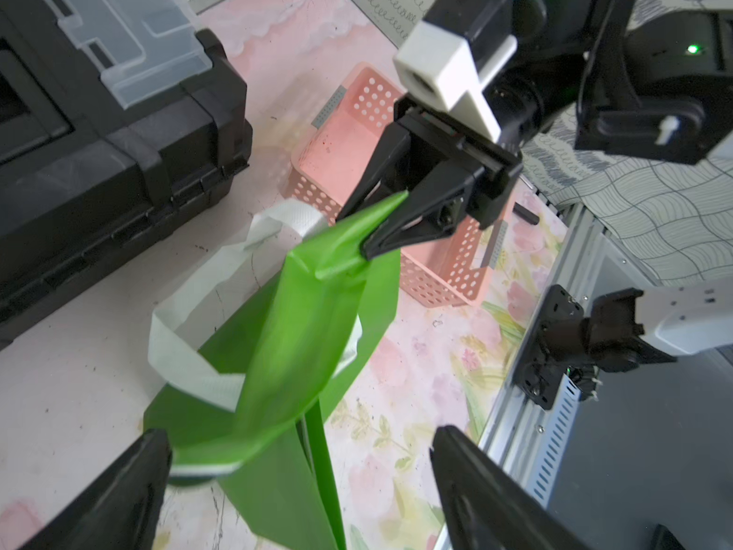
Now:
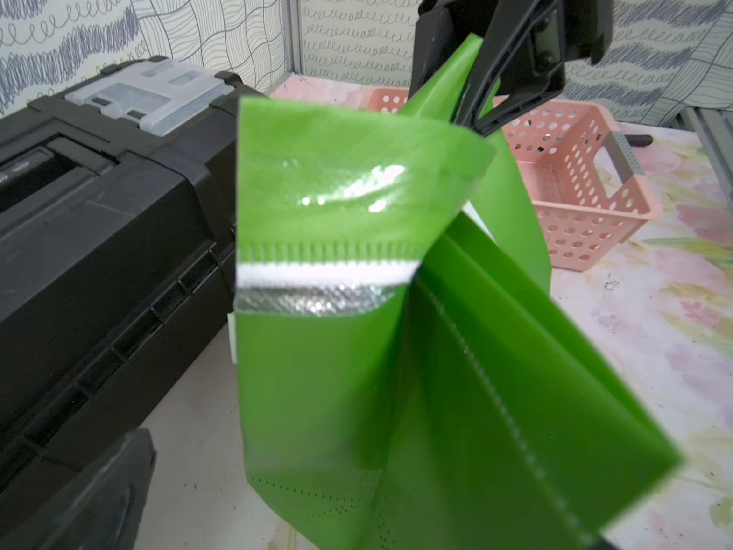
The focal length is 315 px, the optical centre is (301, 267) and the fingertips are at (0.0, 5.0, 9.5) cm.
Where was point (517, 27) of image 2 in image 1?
[432, 203]
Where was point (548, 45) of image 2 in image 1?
[451, 211]
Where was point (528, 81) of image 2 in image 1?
[433, 222]
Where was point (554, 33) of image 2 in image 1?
[457, 208]
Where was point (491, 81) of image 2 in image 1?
[402, 225]
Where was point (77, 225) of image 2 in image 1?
[24, 195]
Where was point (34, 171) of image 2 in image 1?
out of view
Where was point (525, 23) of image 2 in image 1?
[438, 202]
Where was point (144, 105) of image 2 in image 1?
[109, 39]
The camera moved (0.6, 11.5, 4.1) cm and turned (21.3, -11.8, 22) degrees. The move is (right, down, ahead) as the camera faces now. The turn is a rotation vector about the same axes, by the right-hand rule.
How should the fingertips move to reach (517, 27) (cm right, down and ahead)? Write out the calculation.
Match in image 1: (432, 203)
Lens distortion: small
Corrected for the turn = (432, 203) rotated by (-21.3, 11.8, -22) degrees = (494, 258)
Parallax in y = 258 - 27 = 231 px
Pixels from centre = 258 - 267 = -9 px
Depth = (focal length · move down - pixels from centre · move ahead) / parallax = (315 · 11.5 - (-9) · 4.1) / 231 = (3622.5 - (-36.9)) / 231 = 3659.4 / 231 = 15.8 cm
Right of the camera ≈ 10.9 cm
Down from the camera ≈ -11.3 cm
From the fingertips = (right, down, depth) - fingertips = (10.9, -11.3, 15.8) - (0.0, 5.0, 9.5) = (10.9, -16.3, 6.3) cm
Would closing now pinch that exact spot? no
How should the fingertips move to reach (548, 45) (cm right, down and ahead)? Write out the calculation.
Match in image 1: (451, 211)
Lens distortion: small
Corrected for the turn = (451, 211) rotated by (-21.3, 11.8, -22) degrees = (519, 257)
Parallax in y = 257 - 45 = 212 px
Pixels from centre = 257 - 267 = -10 px
Depth = (focal length · move down - pixels from centre · move ahead) / parallax = (315 · 11.5 - (-10) · 4.1) / 212 = (3622.5 - (-41)) / 212 = 3663.5 / 212 = 17.3 cm
Right of the camera ≈ 13.7 cm
Down from the camera ≈ -11.4 cm
From the fingertips = (right, down, depth) - fingertips = (13.7, -11.4, 17.3) - (0.0, 5.0, 9.5) = (13.7, -16.4, 7.8) cm
Would closing now pinch that exact spot? no
